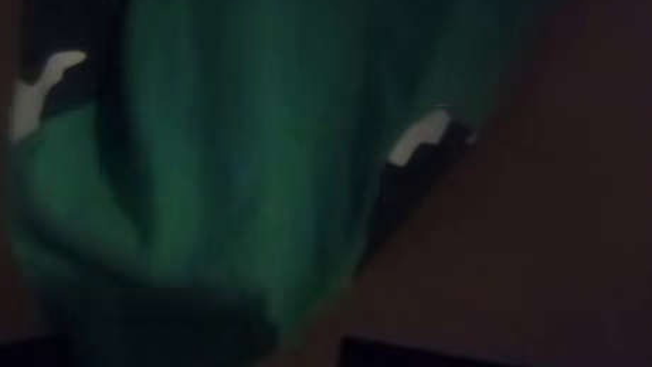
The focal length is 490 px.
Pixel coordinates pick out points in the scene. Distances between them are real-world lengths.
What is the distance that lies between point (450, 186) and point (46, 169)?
0.13 metres

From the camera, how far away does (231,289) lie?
0.12 meters

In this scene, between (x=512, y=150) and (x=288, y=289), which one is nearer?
(x=288, y=289)

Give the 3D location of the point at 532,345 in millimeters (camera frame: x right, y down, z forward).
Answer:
(80, 57, 166)

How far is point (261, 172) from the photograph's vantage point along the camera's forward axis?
0.12 metres

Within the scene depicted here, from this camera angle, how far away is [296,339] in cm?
16.1

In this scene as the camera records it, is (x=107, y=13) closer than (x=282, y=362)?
Yes

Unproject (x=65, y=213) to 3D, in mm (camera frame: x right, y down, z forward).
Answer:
(-63, 7, 107)

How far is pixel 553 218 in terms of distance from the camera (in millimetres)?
173

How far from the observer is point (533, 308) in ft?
0.55

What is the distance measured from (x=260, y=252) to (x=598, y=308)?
0.14 m

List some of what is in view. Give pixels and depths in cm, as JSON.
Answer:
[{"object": "green cloth", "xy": [169, 336], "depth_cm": 12.1}]

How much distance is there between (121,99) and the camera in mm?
111

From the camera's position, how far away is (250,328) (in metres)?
0.12

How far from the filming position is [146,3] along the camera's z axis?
0.11 m

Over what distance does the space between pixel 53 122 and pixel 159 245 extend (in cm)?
4.1
